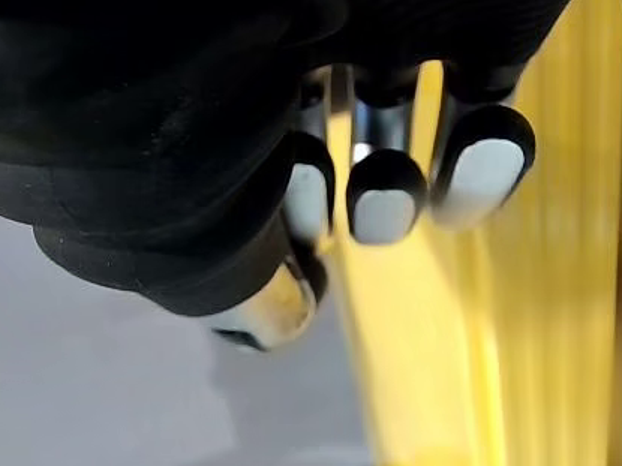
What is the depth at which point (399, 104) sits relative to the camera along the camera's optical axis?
4.29 inches

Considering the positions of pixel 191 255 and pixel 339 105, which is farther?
pixel 339 105

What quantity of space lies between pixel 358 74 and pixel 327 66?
0.012 meters

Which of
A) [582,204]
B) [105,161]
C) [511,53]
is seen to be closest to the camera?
[105,161]

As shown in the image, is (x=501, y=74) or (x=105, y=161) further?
(x=501, y=74)

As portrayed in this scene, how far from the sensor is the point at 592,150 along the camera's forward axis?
0.125 meters

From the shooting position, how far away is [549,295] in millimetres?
140

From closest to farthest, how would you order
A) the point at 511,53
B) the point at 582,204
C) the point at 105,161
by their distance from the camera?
the point at 105,161
the point at 511,53
the point at 582,204

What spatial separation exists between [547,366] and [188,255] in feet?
0.422

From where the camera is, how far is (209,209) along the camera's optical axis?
74 mm

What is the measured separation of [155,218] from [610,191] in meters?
0.124

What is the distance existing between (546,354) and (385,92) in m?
0.102

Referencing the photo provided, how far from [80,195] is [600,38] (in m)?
0.124

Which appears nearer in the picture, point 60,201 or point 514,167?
point 60,201

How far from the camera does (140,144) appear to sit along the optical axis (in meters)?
0.059

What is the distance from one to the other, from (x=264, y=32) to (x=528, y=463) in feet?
0.574

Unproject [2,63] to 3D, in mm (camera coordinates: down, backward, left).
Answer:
(-18, -48, 33)

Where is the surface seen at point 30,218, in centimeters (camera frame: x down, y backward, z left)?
(-0.2, -6.7, 4.2)

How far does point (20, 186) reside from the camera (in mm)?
62

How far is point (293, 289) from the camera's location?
116mm

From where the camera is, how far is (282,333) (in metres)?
0.123

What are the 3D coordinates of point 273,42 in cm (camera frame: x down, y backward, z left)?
(-2.7, -6.6, 0.5)

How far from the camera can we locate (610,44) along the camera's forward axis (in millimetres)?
116
